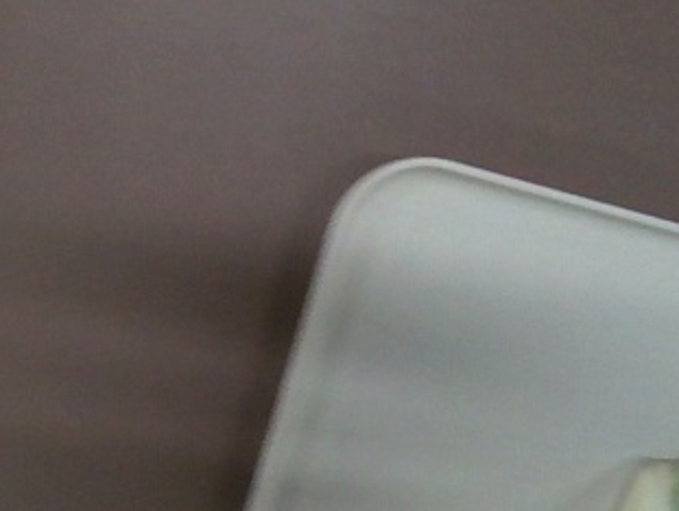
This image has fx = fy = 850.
Give me the range from the camera to pixel (520, 509). Roughly is fine. Pixel (520, 509) is at a depth of 36 centimetres.
Pixel (284, 422) is how far from the camera? Roughly is fine. In camera coordinates, pixel (284, 422) has a depth of 35 centimetres.
Depth reading at pixel (70, 352)? Roughly is fine. Pixel (70, 352) lies at roughly 34 centimetres from the camera.
Along the viewing direction, how far away is pixel (267, 453)? Roughly is fine. The distance between the lens and pixel (267, 453) is 35 centimetres.
What's the camera depth reading for pixel (112, 53)? Roughly is fine. The camera depth at pixel (112, 53) is 32 centimetres.
Can you tell how far pixel (225, 160) is from the camera? Roughly is fine. Along the camera's viewing axis, pixel (225, 160) is 33 centimetres out.
distance from camera to pixel (566, 274)? Roughly is fine. The camera depth at pixel (566, 274) is 34 centimetres.
Straight-line distance, pixel (112, 53) to pixel (267, 453)? Roughly is fine. The distance from pixel (112, 53) to pixel (267, 453) is 17 centimetres.
